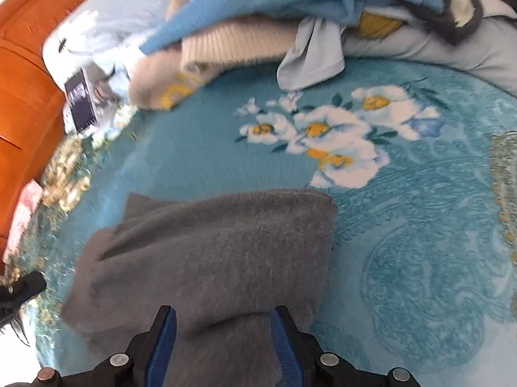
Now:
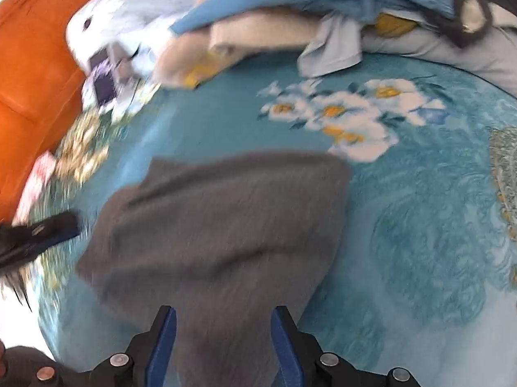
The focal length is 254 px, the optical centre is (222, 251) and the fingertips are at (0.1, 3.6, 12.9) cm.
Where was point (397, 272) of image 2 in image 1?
[389, 315]
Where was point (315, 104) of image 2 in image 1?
[298, 122]
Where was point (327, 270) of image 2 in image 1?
[312, 318]
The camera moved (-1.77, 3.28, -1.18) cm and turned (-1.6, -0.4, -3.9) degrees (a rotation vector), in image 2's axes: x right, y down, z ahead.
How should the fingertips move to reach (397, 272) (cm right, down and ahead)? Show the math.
In image 1: (389, 315)
Lens distortion: too large to triangulate
Depth by eye ≈ 15.9 cm
Right of the camera ≈ 13.3 cm
Down from the camera ≈ 1.6 cm
From the fingertips = (right, down, depth) - fingertips = (13.3, 1.6, 15.9) - (0.1, 3.6, 12.9) = (13.2, -2.0, 3.0) cm
Would closing now pinch that exact spot? no
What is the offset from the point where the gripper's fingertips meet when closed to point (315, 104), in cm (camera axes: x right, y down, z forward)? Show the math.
In image 1: (298, 122)
Lens distortion: too large to triangulate
Depth by eye ≈ 24.4 cm
Right of the camera ≈ 10.8 cm
Down from the camera ≈ -17.0 cm
From the fingertips = (right, down, depth) - fingertips = (10.8, -17.0, 24.4) - (0.1, 3.6, 12.9) = (10.7, -20.6, 11.5) cm
Would closing now pinch that exact spot? no
